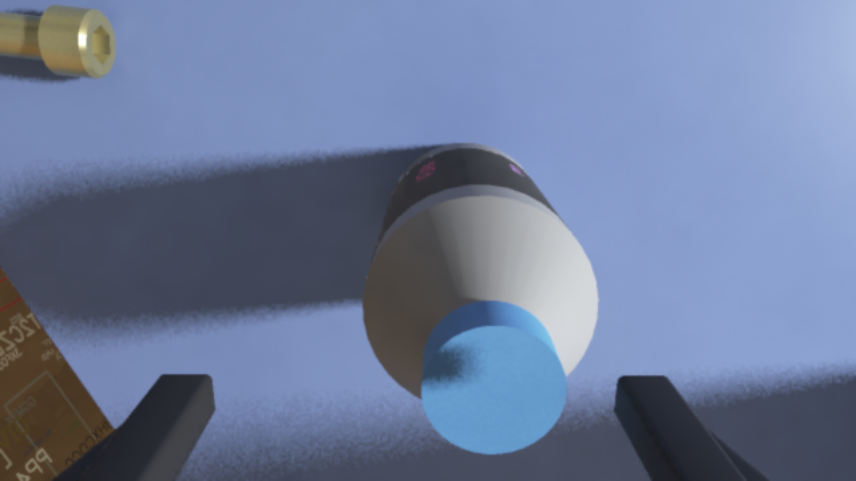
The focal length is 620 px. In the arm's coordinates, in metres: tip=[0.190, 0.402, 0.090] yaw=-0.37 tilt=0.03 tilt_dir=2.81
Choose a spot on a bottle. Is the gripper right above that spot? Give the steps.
Bottle: at (479, 298)
Where the gripper would land: (421, 300)
Error right in the picture ≈ 0.012 m
Error up in the picture ≈ 0.004 m
Picture right, in the arm's axes = (cos(yaw), sin(yaw)) = (cos(-0.37), sin(-0.37)) = (0.932, -0.362)
Picture up, in the arm's axes = (-sin(yaw), cos(yaw)) = (0.362, 0.932)
Move = error right × picture right + error up × picture up = 0.012 × (0.932, -0.362) + 0.004 × (0.362, 0.932) = (0.013, -0.001) m
Target = tip + move = (0.190, 0.402) + (0.013, -0.001) = (0.203, 0.401) m
Distance to move = √(0.013² + (-0.001)²) = 0.013 m
Lined up (within 0.02 m)? 0.013 < 0.02, so yes
